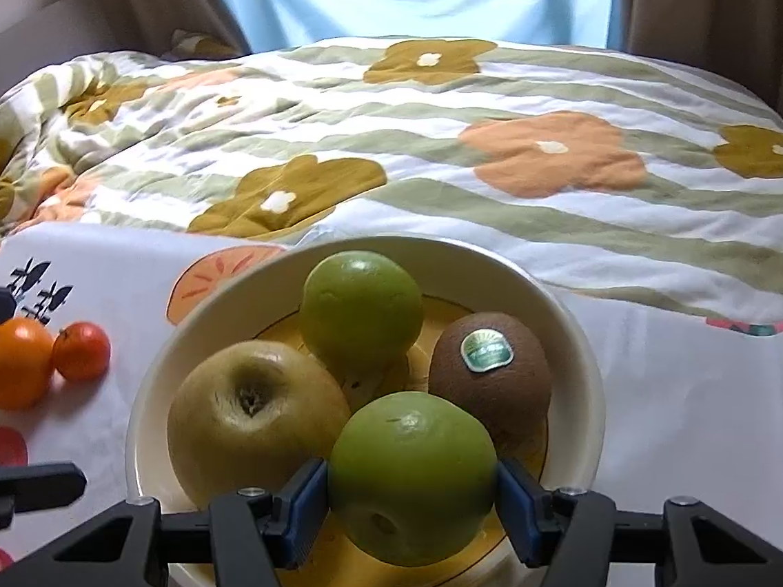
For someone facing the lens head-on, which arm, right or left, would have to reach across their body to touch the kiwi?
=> Right
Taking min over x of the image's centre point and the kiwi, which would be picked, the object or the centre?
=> The centre
